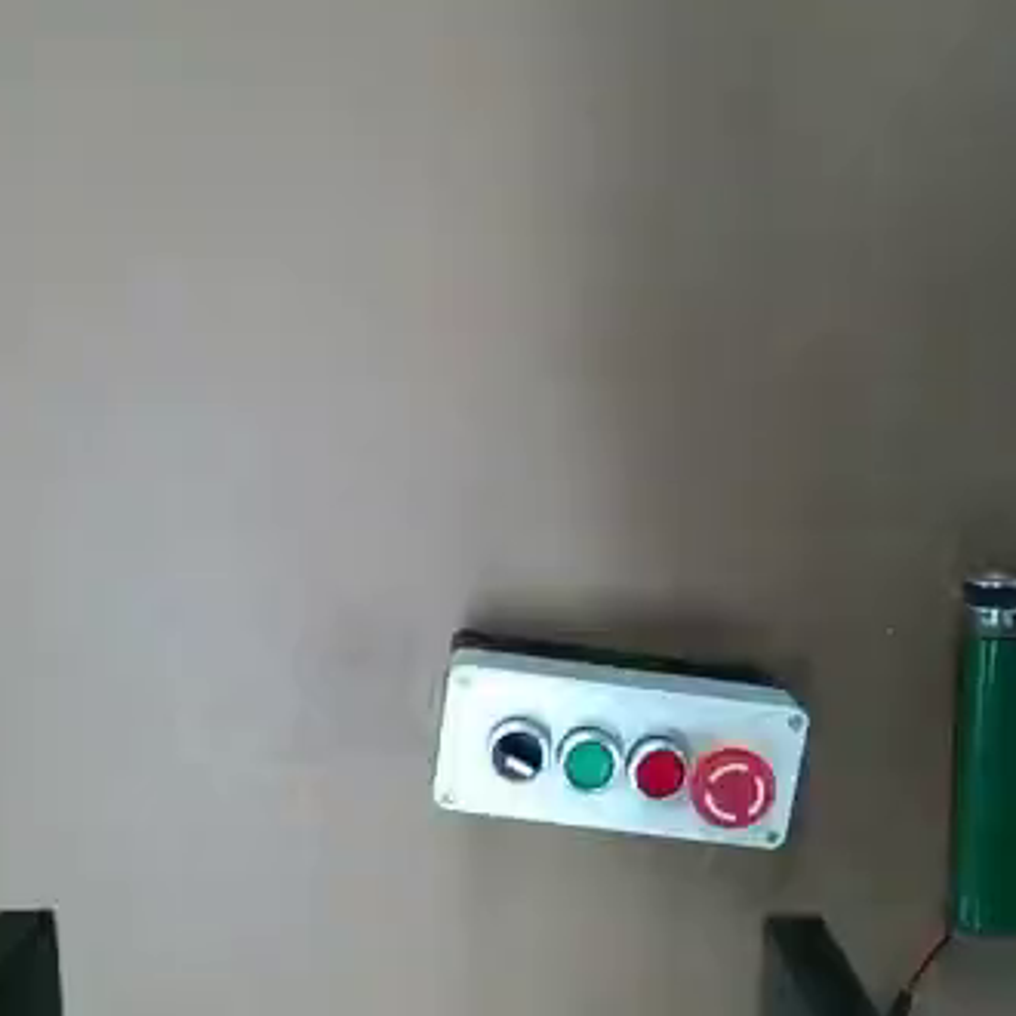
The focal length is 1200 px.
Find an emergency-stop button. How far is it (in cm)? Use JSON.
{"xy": [734, 789], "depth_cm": 54.6}
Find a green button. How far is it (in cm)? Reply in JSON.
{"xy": [589, 758], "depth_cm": 55.2}
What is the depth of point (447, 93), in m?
0.571
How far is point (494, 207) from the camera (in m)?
0.581
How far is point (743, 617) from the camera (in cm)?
62.1
